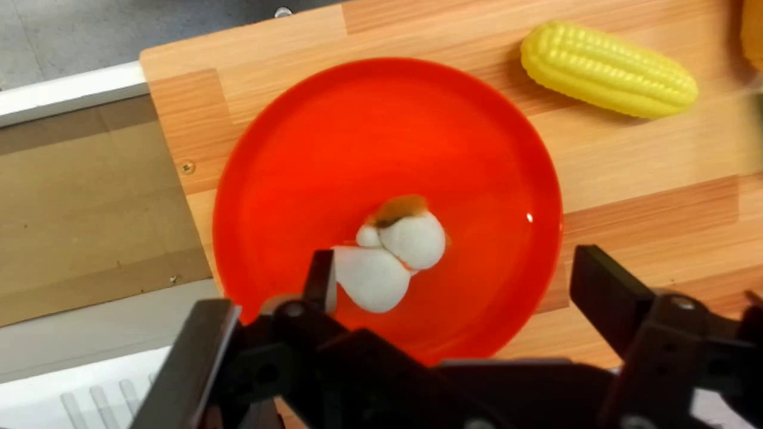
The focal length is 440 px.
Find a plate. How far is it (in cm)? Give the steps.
Location: (387, 137)
Endpoints: (225, 167), (560, 242)
Span in pixels = √((560 − 225)² + (242 − 167)²) = 343 px
Actual span ≈ 19.4 cm
Depth = focal length × actual span ÷ span in pixels = 440 × 19.4 ÷ 343 = 24.9 cm
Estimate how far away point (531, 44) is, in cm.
22.7
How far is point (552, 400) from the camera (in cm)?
8.3
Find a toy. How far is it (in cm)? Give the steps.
Location: (376, 277)
Endpoints: (346, 292), (433, 216)
Span in pixels = √((433 − 346)² + (292 − 216)²) = 116 px
Actual span ≈ 6.5 cm
Depth = focal length × actual span ÷ span in pixels = 440 × 6.5 ÷ 116 = 24.7 cm
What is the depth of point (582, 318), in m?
0.284
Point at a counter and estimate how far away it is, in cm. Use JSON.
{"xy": [650, 161], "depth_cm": 26.4}
